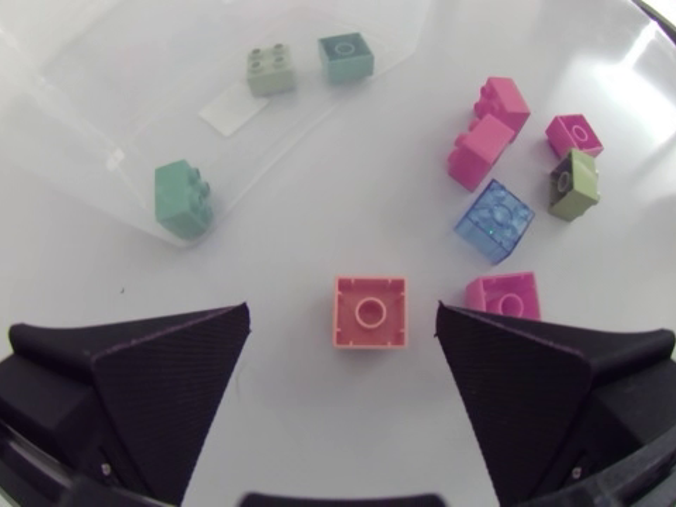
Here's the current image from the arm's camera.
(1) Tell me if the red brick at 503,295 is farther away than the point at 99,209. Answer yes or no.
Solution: no
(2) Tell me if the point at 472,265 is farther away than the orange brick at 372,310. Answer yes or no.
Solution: yes
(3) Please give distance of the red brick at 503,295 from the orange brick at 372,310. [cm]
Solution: Looks like 6.4 centimetres.
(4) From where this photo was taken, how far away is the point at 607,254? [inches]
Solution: 6.1 inches from the camera.
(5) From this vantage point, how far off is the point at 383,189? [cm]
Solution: It's 17.5 centimetres away.
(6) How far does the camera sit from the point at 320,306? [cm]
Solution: Around 15.8 centimetres.
